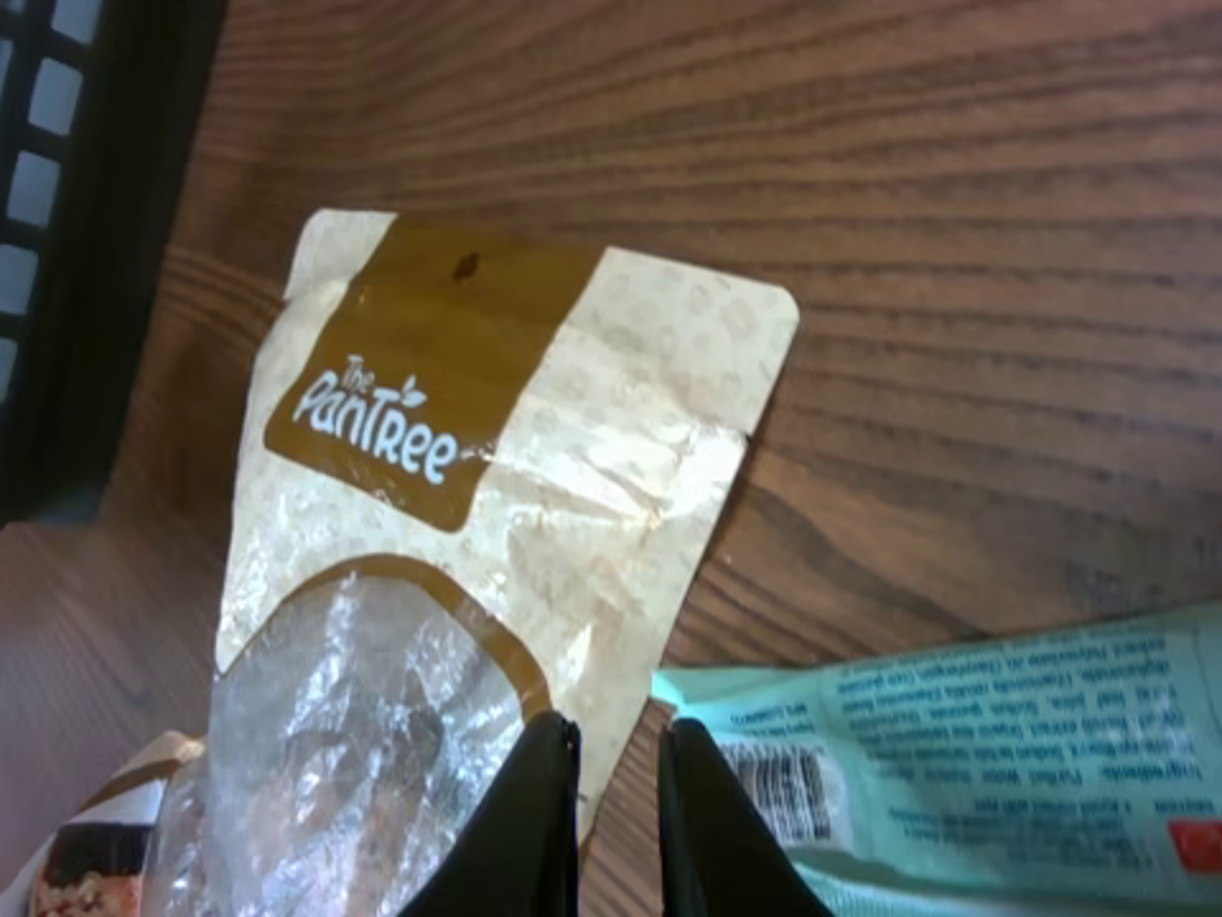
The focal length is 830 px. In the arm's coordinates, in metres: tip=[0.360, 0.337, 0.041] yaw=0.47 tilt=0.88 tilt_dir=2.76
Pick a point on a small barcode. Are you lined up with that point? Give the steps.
Small barcode: at (759, 767)
Spot straight below the gripper: (831, 717)
Error right in the image ≈ -0.005 m
Error up in the image ≈ -0.006 m
Image right, in the arm's axes = (cos(yaw), sin(yaw)) = (cos(0.47), sin(0.47)) = (0.892, 0.453)
Image up, in the arm's axes = (-sin(yaw), cos(yaw)) = (-0.453, 0.892)
Move = error right · image right + error up · image up = -0.005 · (0.892, 0.453) + (-0.006) · (-0.453, 0.892) = (-0.002, -0.008) m
Goal = tip + move = (0.360, 0.337) + (-0.002, -0.008) = (0.358, 0.329) m
Length of the move = √((-0.002)² + (-0.008)²) = 0.008 m
Lined up (within 0.02 m)? 0.008 < 0.02, so yes
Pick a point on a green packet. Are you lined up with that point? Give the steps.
Green packet: at (1195, 760)
Spot straight below the gripper: (831, 717)
Error right in the image ≈ 0.054 m
Error up in the image ≈ 0.005 m, after correcting for the viewing angle (in raw pixels, the point is below the landing spot)
Image right, in the arm's axes = (cos(yaw), sin(yaw)) = (cos(0.47), sin(0.47)) = (0.892, 0.453)
Image up, in the arm's axes = (-sin(yaw), cos(yaw)) = (-0.453, 0.892)
Move = error right · image right + error up · image up = 0.054 · (0.892, 0.453) + 0.005 · (-0.453, 0.892) = (0.046, 0.029) m
Goal = tip + move = (0.360, 0.337) + (0.046, 0.029) = (0.406, 0.366) m
Length of the move = √(0.046² + 0.029²) = 0.054 m
Lined up (within 0.02 m)? 0.054 ≥ 0.02, so no
